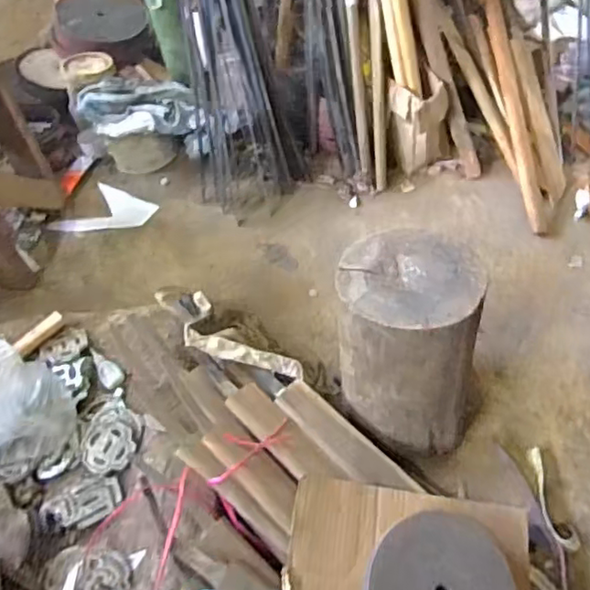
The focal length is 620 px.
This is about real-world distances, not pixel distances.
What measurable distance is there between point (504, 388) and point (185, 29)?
0.960m

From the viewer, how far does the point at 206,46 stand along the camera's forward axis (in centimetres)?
128.9

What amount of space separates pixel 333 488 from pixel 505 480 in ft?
0.985

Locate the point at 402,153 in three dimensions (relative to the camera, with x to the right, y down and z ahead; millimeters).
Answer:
(251, -330, 1388)

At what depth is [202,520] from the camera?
871 millimetres

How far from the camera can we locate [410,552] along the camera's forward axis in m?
0.810

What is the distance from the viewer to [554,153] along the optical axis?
1.342 meters

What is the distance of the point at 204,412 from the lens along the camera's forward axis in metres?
0.935

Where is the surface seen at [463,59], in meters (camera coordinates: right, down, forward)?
(0.391, -0.546, 1.363)

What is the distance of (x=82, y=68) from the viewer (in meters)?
1.542

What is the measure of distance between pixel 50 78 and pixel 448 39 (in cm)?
110.0

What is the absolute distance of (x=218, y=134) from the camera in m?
1.401

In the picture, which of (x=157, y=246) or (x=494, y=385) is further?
(x=157, y=246)

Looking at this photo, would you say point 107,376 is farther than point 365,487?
Yes

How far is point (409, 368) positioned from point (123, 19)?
4.639ft

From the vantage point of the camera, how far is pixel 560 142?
1.354 meters

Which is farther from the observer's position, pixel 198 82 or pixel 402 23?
pixel 198 82

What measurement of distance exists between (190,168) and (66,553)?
0.863 meters

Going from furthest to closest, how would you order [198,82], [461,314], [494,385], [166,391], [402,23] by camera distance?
[198,82], [402,23], [494,385], [166,391], [461,314]

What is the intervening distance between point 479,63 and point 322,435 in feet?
3.043

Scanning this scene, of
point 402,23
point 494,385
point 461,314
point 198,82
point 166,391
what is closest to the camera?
point 461,314

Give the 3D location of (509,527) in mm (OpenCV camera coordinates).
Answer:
(293, 313, 863)

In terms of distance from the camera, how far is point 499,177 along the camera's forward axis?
4.622 feet
